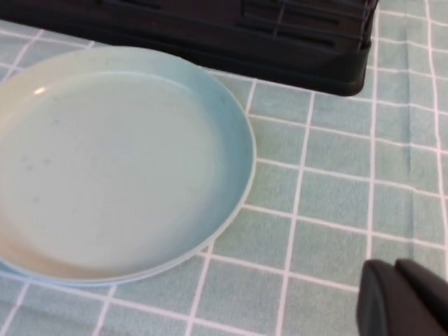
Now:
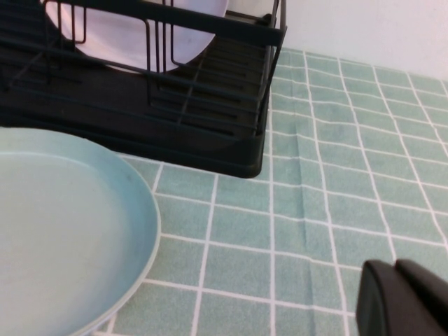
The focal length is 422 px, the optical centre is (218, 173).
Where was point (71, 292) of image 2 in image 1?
[173, 214]
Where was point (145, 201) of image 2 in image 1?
[239, 126]
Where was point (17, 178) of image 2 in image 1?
[117, 98]
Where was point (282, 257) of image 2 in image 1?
[382, 187]
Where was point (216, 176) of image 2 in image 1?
[312, 93]
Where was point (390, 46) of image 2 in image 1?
out of view
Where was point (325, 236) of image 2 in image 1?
[432, 164]
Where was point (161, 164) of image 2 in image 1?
[254, 81]
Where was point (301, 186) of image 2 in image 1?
[408, 105]
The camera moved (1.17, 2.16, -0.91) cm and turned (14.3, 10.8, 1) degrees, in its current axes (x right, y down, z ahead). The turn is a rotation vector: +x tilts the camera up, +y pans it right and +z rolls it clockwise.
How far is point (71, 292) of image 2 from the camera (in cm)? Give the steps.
Match in image 1: (173, 214)
Lens distortion: small
Without the rotation = (173, 214) rotated by (-14.3, -10.8, -1) degrees = (86, 331)
Disparity in y = 331 - 292 = 39 px
Pixels from centre = 331 - 173 = 158 px
Depth = (focal length · move down - pixels from centre · move ahead) / disparity = (422 · 2.16 - 158 · (-0.91)) / 39 = (911.52 - (-143.78)) / 39 = 1055.3 / 39 = 27.1 cm
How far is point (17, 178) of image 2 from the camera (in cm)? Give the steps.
Match in image 1: (117, 98)
Lens distortion: small
Without the rotation = (117, 98) rotated by (-14.3, -10.8, -1) degrees = (29, 206)
Disparity in y = 206 - 178 = 28 px
Pixels from centre = 206 - 173 = 33 px
Depth = (focal length · move down - pixels from centre · move ahead) / disparity = (422 · 2.16 - 33 · (-0.91)) / 28 = (911.52 - (-30.03)) / 28 = 941.55 / 28 = 33.6 cm
